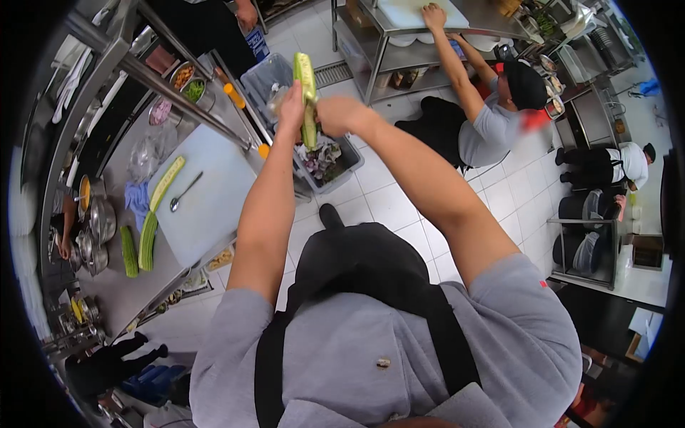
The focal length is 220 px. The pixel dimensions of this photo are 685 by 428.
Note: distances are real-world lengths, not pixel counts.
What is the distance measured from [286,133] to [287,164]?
6.5 centimetres

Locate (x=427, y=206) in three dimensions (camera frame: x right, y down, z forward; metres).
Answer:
(0.116, 0.003, 0.294)

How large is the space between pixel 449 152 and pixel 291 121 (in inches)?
60.53

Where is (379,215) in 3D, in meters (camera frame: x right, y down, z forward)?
(0.225, 0.073, 1.421)

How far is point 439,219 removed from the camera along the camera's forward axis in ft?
0.933

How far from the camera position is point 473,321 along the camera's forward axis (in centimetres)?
15.3

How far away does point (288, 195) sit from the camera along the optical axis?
0.371m

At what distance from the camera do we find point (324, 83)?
1.499 m

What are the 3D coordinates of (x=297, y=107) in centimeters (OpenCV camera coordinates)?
(-9.7, -19.5, 40.8)

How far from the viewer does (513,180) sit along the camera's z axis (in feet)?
4.922

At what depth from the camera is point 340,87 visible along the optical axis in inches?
56.21

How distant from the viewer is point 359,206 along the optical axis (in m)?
1.440

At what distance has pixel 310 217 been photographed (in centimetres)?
137.8

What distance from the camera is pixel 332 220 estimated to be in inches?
54.20

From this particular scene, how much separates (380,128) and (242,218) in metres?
0.257
